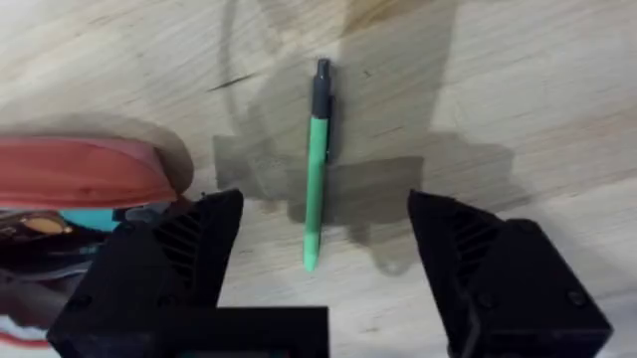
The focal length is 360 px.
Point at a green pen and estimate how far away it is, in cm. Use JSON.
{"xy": [321, 86], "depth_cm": 21.0}
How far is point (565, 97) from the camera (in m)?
0.206
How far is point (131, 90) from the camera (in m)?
0.230
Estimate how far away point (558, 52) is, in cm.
19.8
